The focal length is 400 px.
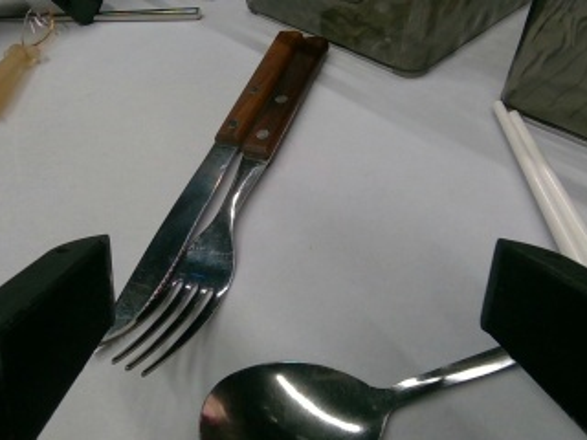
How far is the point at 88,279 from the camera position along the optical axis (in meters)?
0.075

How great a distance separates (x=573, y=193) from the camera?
0.158 meters

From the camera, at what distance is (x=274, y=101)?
196 mm

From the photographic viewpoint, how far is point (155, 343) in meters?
0.131

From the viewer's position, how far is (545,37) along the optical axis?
16.0 centimetres

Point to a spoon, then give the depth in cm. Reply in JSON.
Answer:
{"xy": [309, 400], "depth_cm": 10.7}

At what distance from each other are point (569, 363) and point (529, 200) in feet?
0.326

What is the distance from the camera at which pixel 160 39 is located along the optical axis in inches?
10.84

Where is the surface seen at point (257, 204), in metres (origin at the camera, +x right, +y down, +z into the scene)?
(-0.016, -0.007, 0.168)

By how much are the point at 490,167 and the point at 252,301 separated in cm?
11.0

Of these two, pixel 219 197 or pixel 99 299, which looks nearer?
pixel 99 299

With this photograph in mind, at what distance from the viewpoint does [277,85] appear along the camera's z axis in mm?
205

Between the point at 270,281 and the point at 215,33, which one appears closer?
the point at 270,281

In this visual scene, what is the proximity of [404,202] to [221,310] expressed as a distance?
0.082 metres

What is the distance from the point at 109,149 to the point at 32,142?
0.181 ft

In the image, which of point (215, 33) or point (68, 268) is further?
point (215, 33)

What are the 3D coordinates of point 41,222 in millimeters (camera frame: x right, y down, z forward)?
(-117, 1, 174)

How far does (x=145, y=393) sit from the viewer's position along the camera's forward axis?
0.122 m
